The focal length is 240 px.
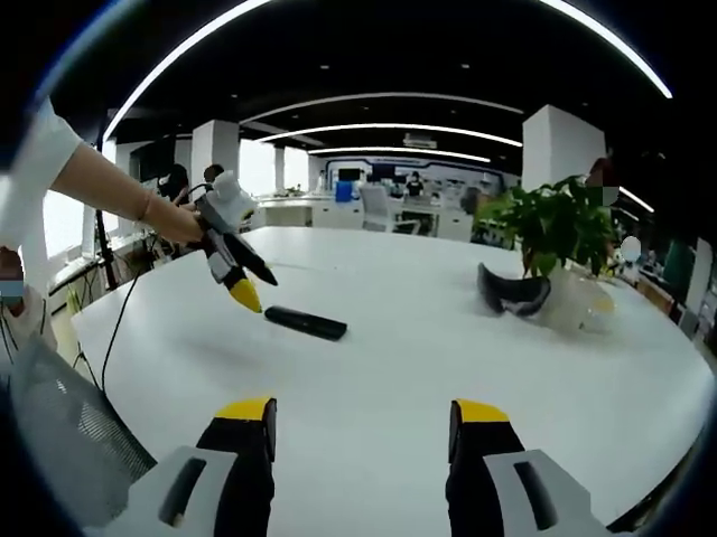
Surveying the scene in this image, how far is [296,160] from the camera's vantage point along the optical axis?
15.207 feet

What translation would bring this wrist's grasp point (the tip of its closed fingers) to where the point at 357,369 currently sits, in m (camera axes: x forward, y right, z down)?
(0.166, -0.013, 0.050)

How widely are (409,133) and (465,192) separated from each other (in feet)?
8.460

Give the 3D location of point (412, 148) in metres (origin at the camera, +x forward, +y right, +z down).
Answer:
(4.499, 1.184, -3.112)

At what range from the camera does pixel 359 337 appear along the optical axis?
0.359 metres

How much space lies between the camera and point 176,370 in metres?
0.248

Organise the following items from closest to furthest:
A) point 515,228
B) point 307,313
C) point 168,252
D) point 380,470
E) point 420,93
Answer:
point 380,470
point 307,313
point 515,228
point 168,252
point 420,93

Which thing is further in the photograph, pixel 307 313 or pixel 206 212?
pixel 307 313

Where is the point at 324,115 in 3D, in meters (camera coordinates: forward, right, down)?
(3.439, -0.640, -3.145)

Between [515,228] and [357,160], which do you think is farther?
[357,160]

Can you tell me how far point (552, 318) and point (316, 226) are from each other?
2.766m

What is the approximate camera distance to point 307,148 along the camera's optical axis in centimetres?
471.3

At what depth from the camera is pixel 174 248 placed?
173.8 cm

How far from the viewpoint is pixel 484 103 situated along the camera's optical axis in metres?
2.171

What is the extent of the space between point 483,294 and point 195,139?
4.431m

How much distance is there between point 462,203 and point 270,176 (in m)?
4.067

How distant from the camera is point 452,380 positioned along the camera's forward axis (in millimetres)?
271

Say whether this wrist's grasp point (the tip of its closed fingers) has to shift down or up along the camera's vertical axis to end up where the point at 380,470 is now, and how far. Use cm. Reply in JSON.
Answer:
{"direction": "down", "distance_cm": 10.9}

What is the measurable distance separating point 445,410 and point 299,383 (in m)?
0.175

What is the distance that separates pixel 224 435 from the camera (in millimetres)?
68

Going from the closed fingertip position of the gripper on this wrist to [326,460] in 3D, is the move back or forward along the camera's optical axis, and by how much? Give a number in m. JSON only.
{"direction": "forward", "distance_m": 0.046}

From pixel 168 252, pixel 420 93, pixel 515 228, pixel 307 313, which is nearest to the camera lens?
pixel 307 313

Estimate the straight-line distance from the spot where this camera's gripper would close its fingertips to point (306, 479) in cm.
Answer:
12.9

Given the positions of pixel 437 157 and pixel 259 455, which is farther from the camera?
pixel 437 157

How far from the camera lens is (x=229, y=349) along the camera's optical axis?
0.309 meters

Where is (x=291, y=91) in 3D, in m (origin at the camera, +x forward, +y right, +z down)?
(2.295, -0.924, -2.698)

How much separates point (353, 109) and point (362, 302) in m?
4.063
